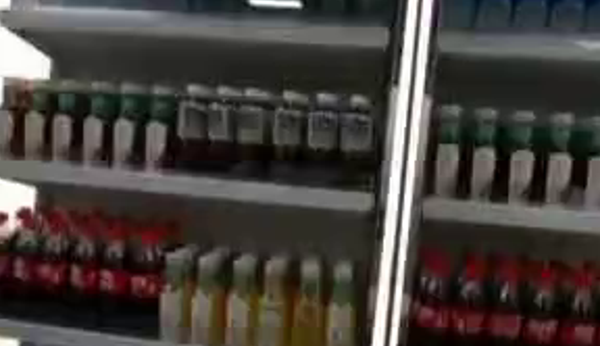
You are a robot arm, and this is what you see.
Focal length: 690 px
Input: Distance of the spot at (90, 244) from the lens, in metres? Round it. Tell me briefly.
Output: 1.5 meters or so.
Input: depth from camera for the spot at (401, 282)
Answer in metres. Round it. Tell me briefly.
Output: Close to 1.3 meters.
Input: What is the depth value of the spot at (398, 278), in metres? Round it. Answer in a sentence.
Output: That's 1.3 meters.
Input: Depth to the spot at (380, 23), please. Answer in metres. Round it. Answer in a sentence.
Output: That's 1.5 meters.
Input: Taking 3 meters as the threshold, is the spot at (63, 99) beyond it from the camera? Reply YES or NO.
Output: NO
